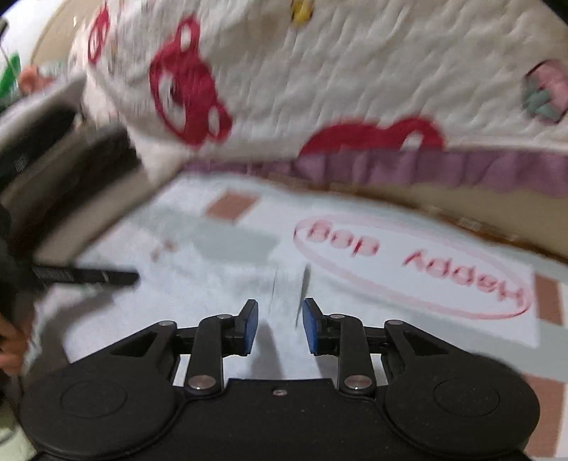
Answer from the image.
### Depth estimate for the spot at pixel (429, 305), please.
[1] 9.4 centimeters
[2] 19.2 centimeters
[2] 19.2 centimeters

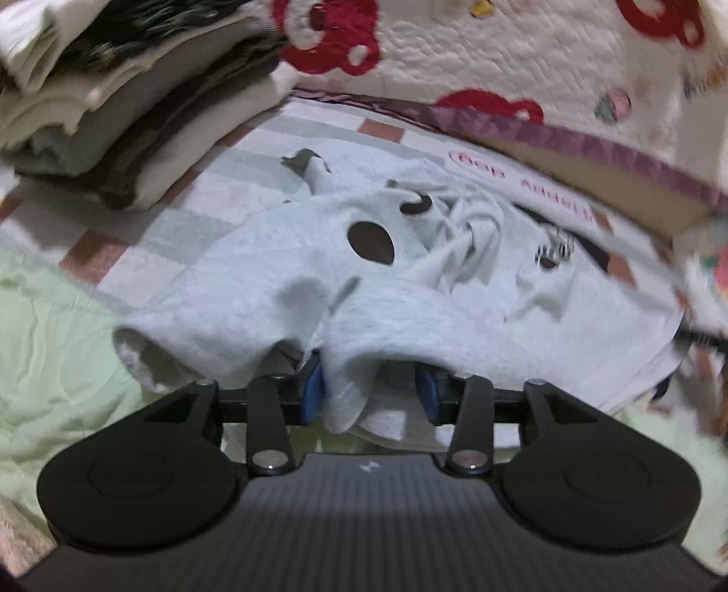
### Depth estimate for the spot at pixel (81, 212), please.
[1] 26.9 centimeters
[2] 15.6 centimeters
[1] 26.9 centimeters

